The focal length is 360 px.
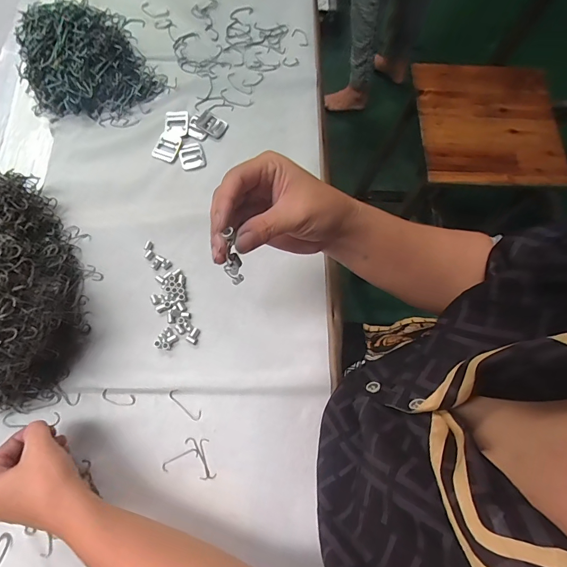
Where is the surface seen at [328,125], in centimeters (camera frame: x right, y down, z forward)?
(16.8, -59.7, 141.0)

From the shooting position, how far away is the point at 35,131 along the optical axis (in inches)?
20.19

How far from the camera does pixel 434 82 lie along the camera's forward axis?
2.726ft

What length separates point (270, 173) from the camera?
265 mm

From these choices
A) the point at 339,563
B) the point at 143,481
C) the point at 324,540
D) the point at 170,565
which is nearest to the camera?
the point at 339,563

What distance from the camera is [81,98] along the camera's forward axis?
509mm

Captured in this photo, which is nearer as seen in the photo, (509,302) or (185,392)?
(509,302)

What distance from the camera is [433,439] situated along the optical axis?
0.24m

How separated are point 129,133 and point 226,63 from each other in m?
0.19

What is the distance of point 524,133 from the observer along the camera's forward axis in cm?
80.9

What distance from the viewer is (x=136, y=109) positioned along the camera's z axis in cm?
53.3

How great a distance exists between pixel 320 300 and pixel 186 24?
49.5 centimetres

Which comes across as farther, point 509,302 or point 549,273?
point 509,302

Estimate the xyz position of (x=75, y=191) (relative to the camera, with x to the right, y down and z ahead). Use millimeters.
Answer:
(-282, -124, 484)

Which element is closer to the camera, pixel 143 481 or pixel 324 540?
pixel 324 540

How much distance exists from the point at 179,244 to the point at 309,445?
295mm

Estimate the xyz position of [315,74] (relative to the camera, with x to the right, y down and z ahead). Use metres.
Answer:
(0.047, -0.314, 0.566)

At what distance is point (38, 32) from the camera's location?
1.627ft

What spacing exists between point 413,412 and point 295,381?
0.17 metres

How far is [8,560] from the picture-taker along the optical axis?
34.3 cm

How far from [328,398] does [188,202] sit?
0.31 metres

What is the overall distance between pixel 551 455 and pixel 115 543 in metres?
0.32

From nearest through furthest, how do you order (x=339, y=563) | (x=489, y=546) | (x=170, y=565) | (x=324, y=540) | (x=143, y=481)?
(x=489, y=546) → (x=339, y=563) → (x=324, y=540) → (x=170, y=565) → (x=143, y=481)
